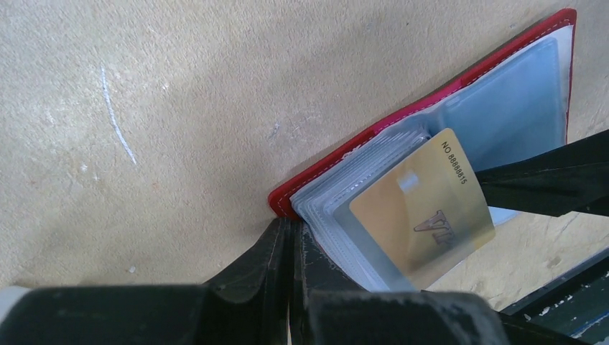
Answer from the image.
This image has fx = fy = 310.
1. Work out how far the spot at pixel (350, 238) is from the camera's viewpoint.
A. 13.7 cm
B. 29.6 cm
A.
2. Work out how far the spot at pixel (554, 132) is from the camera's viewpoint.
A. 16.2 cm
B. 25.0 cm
A.
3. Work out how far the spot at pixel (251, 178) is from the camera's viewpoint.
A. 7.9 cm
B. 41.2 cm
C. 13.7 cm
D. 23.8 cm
C.
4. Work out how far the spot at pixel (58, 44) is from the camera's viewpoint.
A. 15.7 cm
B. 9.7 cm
B.
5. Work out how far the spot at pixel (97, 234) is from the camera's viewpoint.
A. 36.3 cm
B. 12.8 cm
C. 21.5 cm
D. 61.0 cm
B.
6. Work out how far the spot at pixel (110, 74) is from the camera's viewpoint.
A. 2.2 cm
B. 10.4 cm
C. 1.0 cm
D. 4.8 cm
B.
